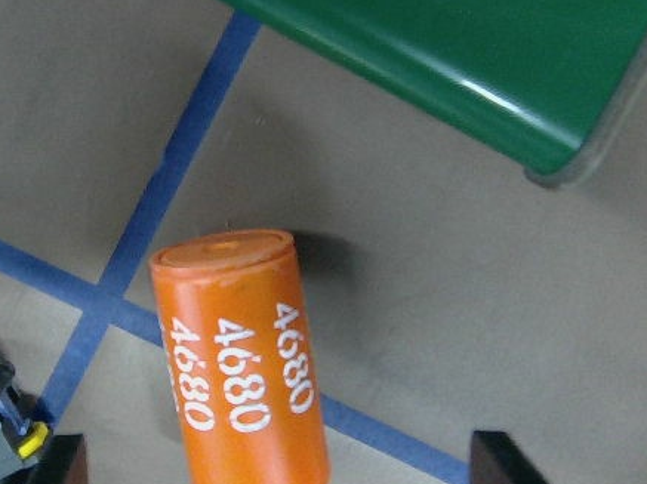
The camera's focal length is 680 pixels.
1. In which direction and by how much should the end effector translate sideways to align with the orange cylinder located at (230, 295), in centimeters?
1.2 centimeters to the left.
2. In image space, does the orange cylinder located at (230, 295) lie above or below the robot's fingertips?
Above.
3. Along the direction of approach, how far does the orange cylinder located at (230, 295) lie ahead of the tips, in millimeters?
Roughly 36 millimeters.
